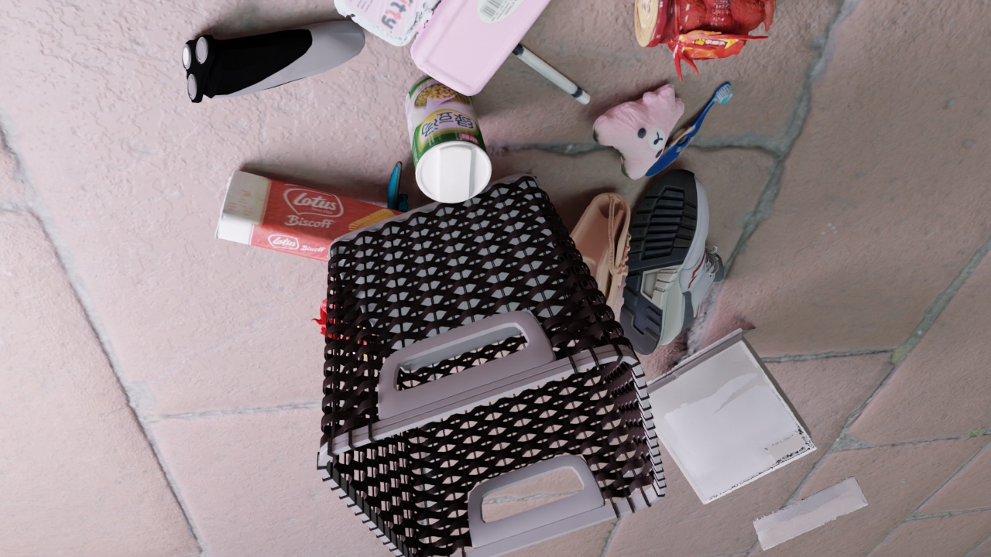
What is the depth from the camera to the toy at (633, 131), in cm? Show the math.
Opposite edges: (602, 145), (672, 85)
Physical size parallel to the image plane ≈ 9.7 cm
Size in pixels = √((672 - 602)² + (145 - 85)²) = 92 px
Focal length ≈ 710 px
Distance from the camera = focal length · physical size / size in pixels = 710 · 9.7 / 92 = 74.9 cm
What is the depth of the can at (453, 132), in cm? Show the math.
Opposite edges: (430, 77), (450, 203)
Physical size parallel to the image plane ≈ 11.9 cm
Size in pixels = √((450 - 430)² + (203 - 77)²) = 128 px
Distance from the camera = focal length · physical size / size in pixels = 710 · 11.9 / 128 = 66.0 cm
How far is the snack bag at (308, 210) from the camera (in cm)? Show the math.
Opposite edges: (232, 174), (397, 215)
Physical size parallel to the image plane ≈ 17.6 cm
Size in pixels = √((397 - 232)² + (215 - 174)²) = 170 px
Distance from the camera = focal length · physical size / size in pixels = 710 · 17.6 / 170 = 73.5 cm
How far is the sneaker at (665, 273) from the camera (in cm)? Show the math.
Opposite edges: (672, 169), (651, 353)
Physical size parallel to the image plane ≈ 23.0 cm
Size in pixels = √((672 - 651)² + (353 - 169)²) = 185 px
Distance from the camera = focal length · physical size / size in pixels = 710 · 23.0 / 185 = 88.3 cm
